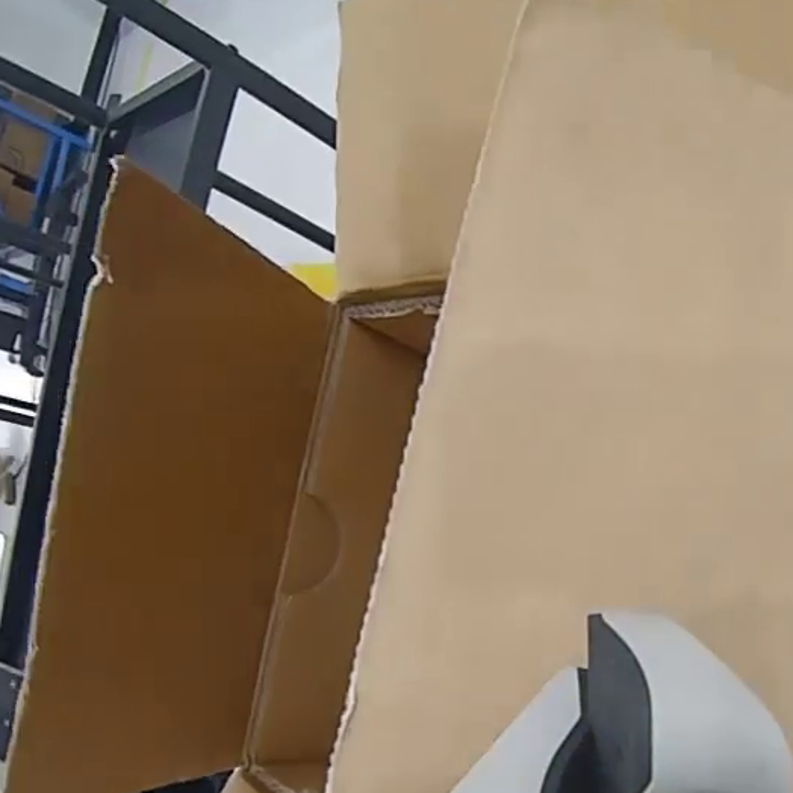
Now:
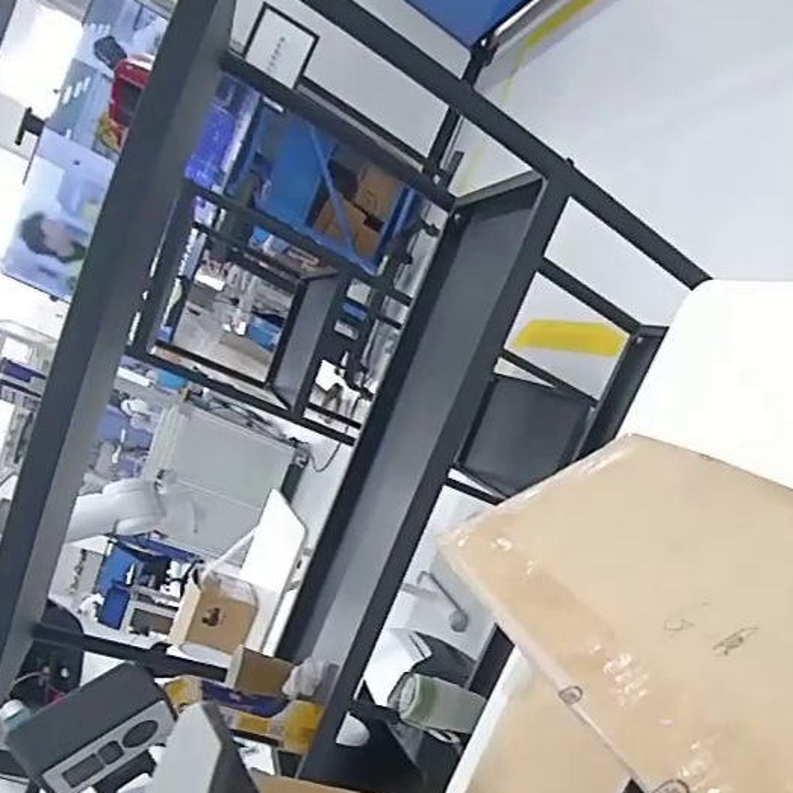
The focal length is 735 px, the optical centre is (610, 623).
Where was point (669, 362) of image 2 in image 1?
hidden
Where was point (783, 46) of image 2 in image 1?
out of view
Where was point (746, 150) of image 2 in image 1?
hidden
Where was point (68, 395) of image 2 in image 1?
out of view
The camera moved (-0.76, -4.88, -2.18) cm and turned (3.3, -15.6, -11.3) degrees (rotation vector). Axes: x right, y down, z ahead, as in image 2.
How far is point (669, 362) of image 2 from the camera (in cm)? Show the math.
Same point in image 1: hidden, so can't triangulate
Estimated depth ~ 67.2 cm
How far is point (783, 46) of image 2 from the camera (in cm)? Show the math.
Same point in image 1: out of view, so can't triangulate
Estimated depth ~ 185.6 cm
